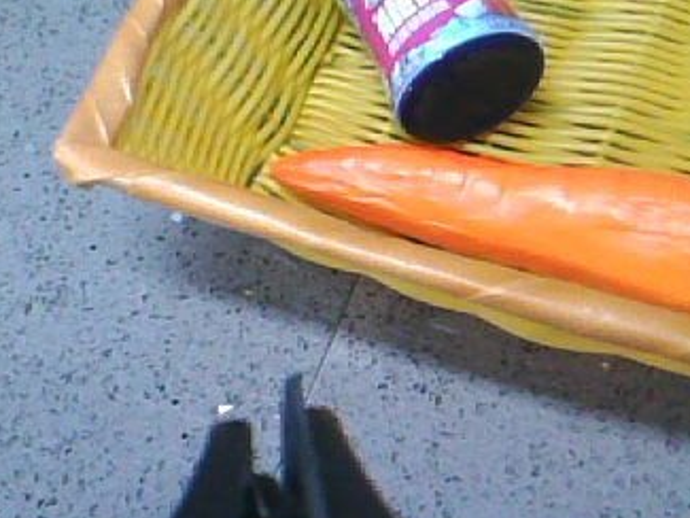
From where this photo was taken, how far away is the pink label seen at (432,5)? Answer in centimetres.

30.8 cm

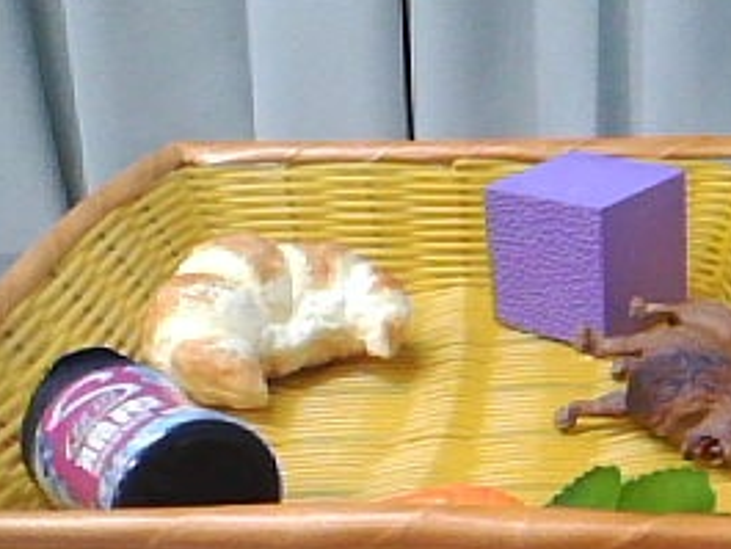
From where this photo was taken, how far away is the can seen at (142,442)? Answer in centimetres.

35.2 cm

